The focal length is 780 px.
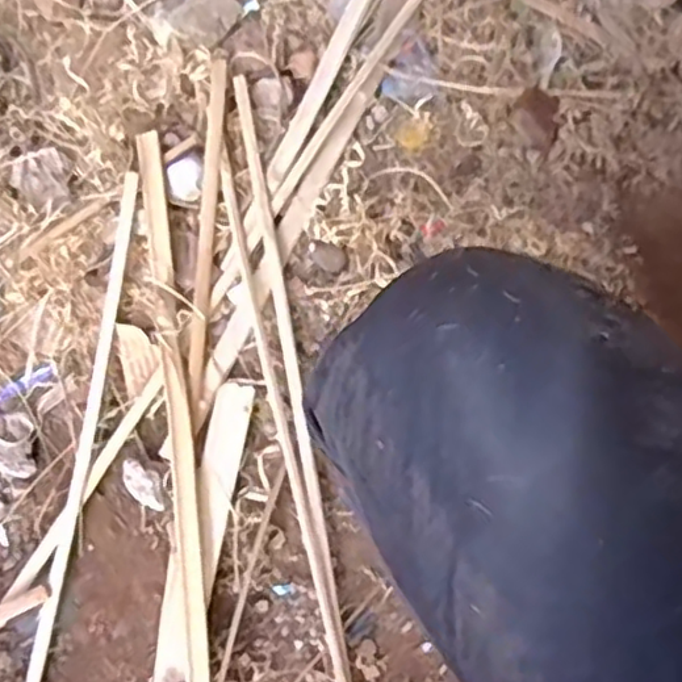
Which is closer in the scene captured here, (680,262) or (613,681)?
(613,681)

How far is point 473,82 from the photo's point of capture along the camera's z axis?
889 mm

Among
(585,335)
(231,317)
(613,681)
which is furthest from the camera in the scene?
(231,317)

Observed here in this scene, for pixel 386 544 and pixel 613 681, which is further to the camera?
pixel 386 544

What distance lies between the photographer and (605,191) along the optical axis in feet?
2.864

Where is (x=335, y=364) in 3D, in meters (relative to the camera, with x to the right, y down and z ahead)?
(-0.003, 0.014, 0.460)

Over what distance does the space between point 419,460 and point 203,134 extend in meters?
0.571

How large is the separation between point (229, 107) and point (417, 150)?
0.215 metres

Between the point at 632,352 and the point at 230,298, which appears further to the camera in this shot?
the point at 230,298

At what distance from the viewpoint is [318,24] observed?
2.949 feet

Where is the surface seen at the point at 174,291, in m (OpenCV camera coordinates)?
(-0.170, -0.050, 0.786)

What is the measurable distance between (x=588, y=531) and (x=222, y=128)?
635 millimetres

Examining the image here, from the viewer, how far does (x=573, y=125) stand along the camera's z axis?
87.4 cm

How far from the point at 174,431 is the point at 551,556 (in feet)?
1.520

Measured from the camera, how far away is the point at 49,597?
731 mm

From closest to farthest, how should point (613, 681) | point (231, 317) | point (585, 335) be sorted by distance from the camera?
point (613, 681) → point (585, 335) → point (231, 317)

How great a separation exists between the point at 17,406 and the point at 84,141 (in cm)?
29.7

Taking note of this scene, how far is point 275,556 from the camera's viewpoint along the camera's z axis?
0.744 m

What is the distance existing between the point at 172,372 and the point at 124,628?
25.0cm

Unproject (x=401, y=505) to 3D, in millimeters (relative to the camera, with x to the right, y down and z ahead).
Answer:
(32, 88, 418)

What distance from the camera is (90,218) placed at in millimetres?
815

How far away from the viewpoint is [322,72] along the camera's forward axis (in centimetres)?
88.0

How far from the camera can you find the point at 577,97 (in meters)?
0.880
